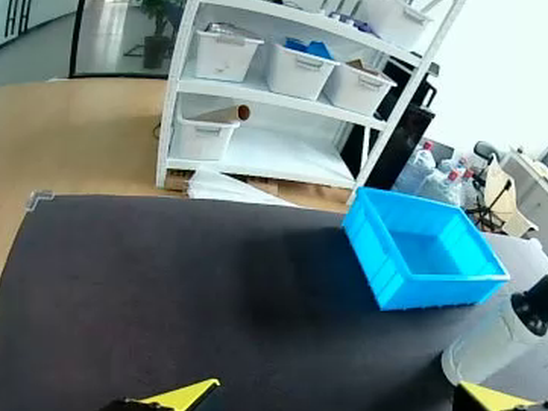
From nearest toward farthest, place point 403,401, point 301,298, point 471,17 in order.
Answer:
1. point 403,401
2. point 301,298
3. point 471,17

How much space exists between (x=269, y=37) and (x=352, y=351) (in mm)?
1647

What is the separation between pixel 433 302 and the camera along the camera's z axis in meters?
0.380

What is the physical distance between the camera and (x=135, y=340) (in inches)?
10.29

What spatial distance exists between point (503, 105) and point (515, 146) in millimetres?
480

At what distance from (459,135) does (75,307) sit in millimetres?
2579

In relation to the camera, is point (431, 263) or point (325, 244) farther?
point (431, 263)

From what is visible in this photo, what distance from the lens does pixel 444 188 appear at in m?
1.663

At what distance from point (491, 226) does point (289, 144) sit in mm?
1346

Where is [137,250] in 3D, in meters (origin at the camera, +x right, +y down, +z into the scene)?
(-0.160, 0.045, 0.345)

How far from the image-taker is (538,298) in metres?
0.225

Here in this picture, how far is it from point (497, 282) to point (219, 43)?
1322 millimetres

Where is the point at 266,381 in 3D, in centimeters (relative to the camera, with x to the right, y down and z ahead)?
(-1.2, 15.9, 26.2)

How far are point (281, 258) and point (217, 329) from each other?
133 millimetres

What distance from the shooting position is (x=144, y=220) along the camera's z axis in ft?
1.267

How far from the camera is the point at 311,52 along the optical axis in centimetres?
140.3

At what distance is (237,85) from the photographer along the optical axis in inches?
54.09

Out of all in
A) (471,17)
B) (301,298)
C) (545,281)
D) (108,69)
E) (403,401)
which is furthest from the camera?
(108,69)

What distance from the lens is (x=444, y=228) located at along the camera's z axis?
20.65 inches

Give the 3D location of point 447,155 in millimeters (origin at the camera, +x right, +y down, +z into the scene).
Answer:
(1306, -440, 2209)

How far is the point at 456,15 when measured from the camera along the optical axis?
1.158 meters

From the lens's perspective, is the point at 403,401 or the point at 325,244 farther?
the point at 325,244

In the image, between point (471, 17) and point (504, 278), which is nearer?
point (504, 278)
